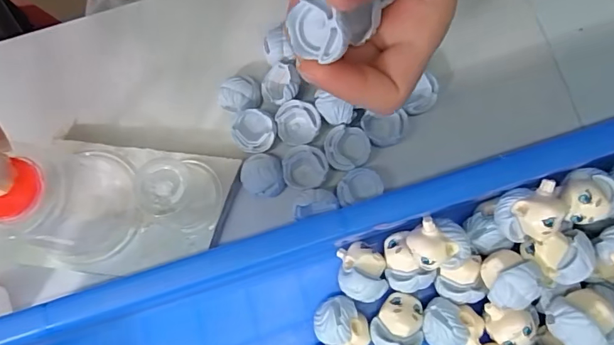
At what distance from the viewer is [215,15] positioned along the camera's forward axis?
26.5 centimetres

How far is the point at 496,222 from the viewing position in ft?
0.660

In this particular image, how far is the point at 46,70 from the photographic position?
0.261 metres

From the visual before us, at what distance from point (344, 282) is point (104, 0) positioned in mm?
326

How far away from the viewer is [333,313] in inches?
8.05

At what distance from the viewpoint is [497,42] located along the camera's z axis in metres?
0.250

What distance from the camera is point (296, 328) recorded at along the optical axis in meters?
0.226

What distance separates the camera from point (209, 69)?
0.259 metres

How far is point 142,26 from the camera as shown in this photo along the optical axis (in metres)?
0.268

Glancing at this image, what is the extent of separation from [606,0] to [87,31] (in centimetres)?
30.6

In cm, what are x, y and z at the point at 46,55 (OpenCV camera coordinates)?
(-15.5, -6.9, 26.2)

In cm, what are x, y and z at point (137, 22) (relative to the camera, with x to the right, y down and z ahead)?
(-10.3, -9.1, 26.8)

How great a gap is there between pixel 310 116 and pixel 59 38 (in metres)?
0.160

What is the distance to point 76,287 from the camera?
0.789ft

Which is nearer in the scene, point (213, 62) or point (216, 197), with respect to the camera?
point (216, 197)

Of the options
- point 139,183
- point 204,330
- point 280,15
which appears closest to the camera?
point 139,183

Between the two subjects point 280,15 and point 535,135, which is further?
point 280,15

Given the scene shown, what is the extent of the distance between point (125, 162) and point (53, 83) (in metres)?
0.073

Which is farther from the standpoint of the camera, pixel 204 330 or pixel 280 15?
pixel 280 15

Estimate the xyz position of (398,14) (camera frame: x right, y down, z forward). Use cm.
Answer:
(3.6, -6.3, 17.5)

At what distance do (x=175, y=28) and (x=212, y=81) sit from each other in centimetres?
4.3

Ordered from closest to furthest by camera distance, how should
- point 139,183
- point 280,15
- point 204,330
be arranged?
1. point 139,183
2. point 204,330
3. point 280,15

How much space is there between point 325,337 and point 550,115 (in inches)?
6.55
